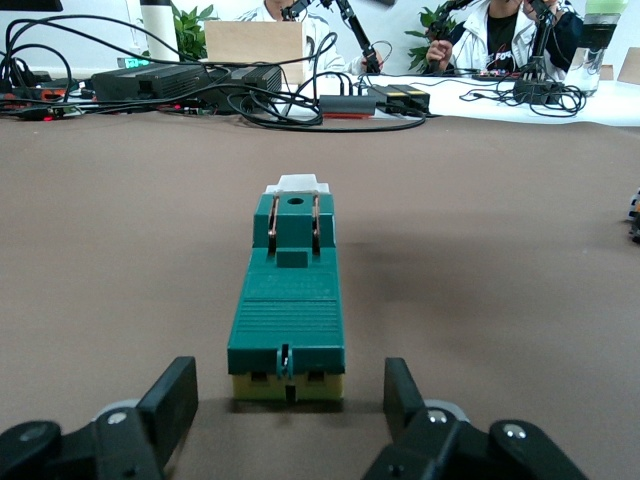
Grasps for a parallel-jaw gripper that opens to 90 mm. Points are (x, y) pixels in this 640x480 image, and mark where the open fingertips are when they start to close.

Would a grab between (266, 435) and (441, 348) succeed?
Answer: No

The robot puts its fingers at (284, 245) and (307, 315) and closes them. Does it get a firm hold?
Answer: No

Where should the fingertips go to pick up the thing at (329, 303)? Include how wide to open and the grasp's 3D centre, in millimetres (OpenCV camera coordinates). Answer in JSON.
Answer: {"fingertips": [[231, 275], [356, 276]], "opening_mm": 65, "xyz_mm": [-15, 16, 200]}

